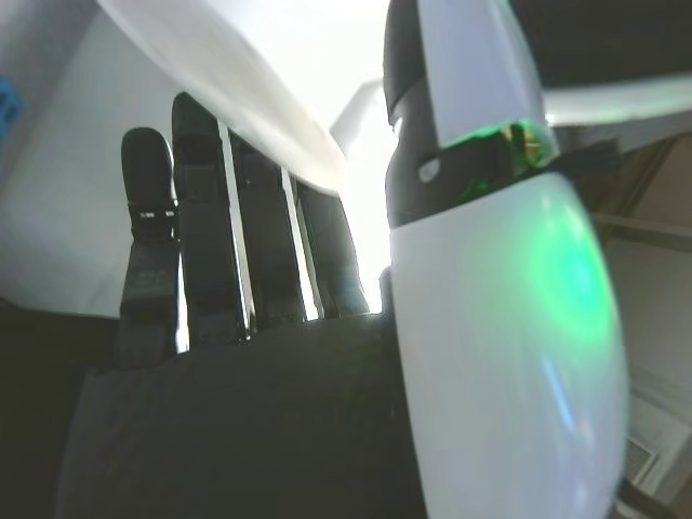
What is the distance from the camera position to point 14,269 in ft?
1.225

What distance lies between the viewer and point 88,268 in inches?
16.46

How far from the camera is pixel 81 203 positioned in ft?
1.262

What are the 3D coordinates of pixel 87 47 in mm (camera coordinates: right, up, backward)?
(-262, 222, -325)

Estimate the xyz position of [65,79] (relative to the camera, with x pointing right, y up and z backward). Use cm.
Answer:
(-28.4, 19.0, -32.6)

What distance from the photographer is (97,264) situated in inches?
16.69

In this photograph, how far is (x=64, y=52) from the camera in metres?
0.316

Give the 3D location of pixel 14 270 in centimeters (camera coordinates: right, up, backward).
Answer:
(-38.4, -0.2, -37.4)

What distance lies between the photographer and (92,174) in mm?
379

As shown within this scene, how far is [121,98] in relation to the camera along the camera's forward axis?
363 mm

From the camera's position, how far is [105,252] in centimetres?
42.3

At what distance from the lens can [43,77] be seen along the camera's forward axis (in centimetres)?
31.6
